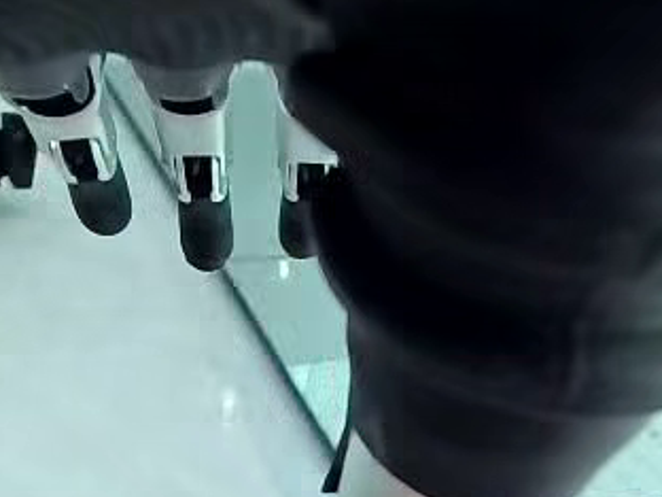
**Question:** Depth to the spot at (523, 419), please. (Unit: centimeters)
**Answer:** 6.7

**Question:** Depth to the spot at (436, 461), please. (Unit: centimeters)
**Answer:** 7.3

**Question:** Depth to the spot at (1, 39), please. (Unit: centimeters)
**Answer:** 8.2

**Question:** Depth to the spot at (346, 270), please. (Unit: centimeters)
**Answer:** 6.8

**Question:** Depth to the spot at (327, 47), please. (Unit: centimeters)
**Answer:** 6.4

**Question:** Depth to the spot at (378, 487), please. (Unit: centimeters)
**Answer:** 8.0

